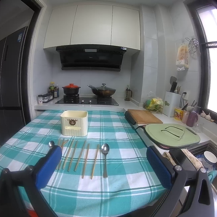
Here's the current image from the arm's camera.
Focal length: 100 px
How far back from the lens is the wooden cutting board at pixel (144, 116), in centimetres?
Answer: 77.7 centimetres
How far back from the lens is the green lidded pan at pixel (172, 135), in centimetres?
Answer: 49.4 centimetres
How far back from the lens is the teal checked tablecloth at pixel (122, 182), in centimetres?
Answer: 29.1 centimetres
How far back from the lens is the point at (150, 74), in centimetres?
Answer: 108.4 centimetres
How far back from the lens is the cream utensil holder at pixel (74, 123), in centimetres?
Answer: 55.0 centimetres
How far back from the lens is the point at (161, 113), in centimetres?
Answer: 97.2 centimetres
